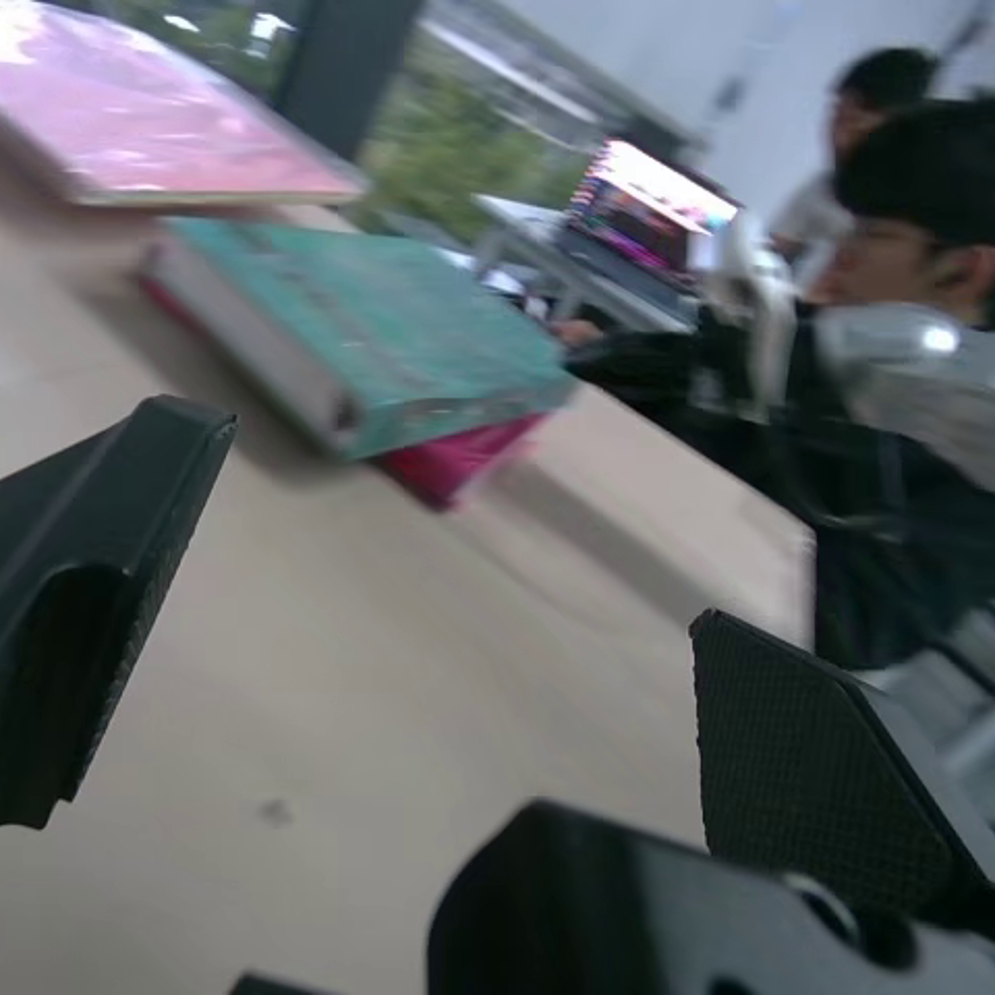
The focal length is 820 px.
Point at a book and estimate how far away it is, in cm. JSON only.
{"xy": [361, 326], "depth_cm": 40.0}
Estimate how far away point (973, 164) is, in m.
0.798
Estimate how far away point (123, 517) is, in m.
0.067
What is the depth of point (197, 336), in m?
0.414
